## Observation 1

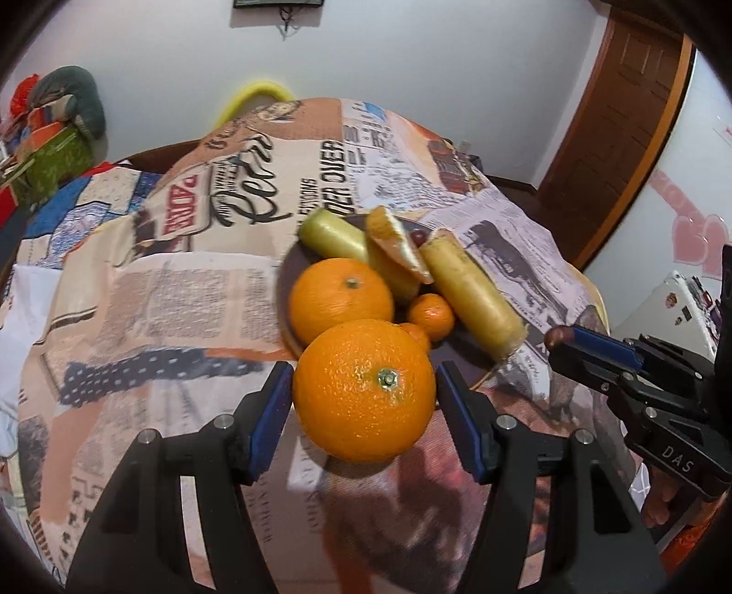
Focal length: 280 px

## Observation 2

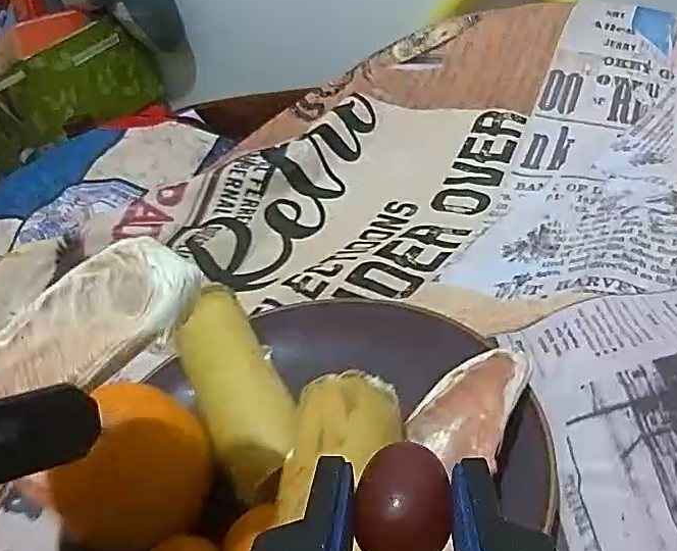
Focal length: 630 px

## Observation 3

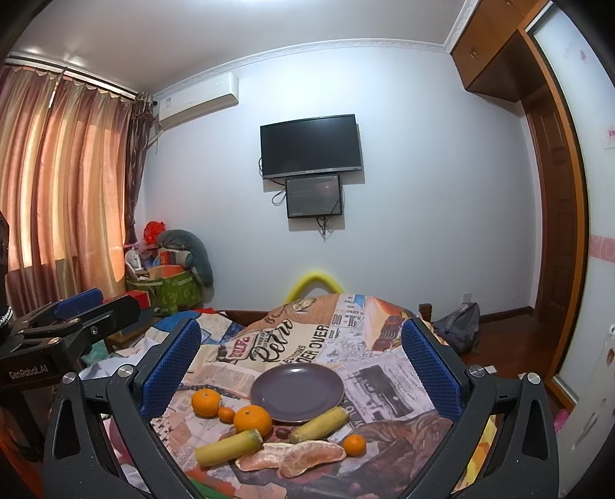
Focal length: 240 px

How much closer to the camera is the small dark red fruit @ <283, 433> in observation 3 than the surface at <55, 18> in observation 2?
111.8cm
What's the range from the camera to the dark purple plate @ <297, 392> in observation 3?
44.2cm
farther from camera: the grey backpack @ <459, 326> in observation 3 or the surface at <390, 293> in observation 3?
the surface at <390, 293> in observation 3
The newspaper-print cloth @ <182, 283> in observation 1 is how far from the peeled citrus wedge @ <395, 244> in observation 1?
16.7cm
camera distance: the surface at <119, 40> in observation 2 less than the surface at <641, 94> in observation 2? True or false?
false
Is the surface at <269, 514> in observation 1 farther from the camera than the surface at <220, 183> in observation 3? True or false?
false
